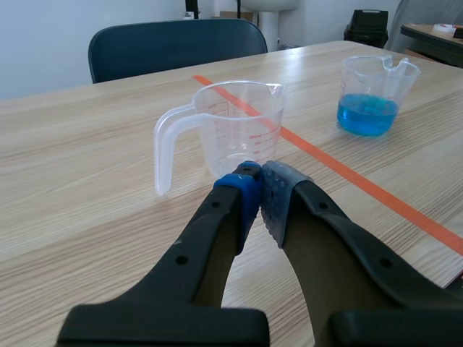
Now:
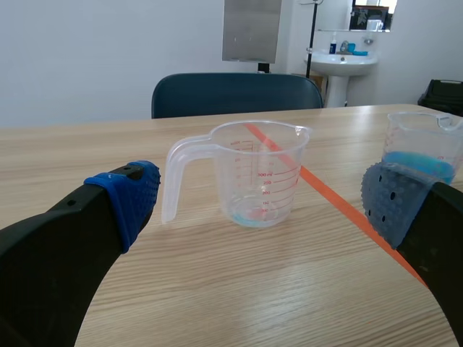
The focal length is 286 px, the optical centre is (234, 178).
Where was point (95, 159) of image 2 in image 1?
[53, 139]
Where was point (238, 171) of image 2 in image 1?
[230, 136]
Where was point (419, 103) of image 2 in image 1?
[345, 34]
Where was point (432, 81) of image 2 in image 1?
[355, 11]
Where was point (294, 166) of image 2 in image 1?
[277, 124]
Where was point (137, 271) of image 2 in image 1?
[154, 244]
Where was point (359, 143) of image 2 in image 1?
[311, 87]
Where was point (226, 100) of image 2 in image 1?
[171, 53]
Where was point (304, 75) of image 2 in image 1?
[236, 13]
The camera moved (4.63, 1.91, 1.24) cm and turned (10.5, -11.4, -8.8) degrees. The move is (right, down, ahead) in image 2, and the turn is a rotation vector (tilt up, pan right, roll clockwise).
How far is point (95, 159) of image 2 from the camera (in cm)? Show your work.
Match in image 1: (53, 139)
Lens distortion: small
Corrected for the turn = (53, 139) rotated by (-10.5, 11.4, 8.8) degrees = (130, 173)
Disparity in x = 130 − 95 = 35 px
Pixels from centre = 130 − 234 = -104 px
Depth = (focal length × move right − pixels from centre × move ahead) / disparity = (286 × 4.63 − (-104) × 1.24) / 35 = (1324.18 − (-128.96)) / 35 = 1453.14 / 35 = 41.5 cm
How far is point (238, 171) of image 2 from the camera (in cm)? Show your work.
Match in image 1: (230, 136)
Lens distortion: small
Corrected for the turn = (230, 136) rotated by (-10.5, 11.4, 8.8) degrees = (290, 193)
Disparity in x = 290 − 238 = 52 px
Pixels from centre = 290 − 234 = 56 px
Depth = (focal length × move right − pixels from centre × move ahead) / disparity = (286 × 4.63 − 56 × 1.24) / 52 = (1324.18 − 69.44) / 52 = 1254.74 / 52 = 24.1 cm
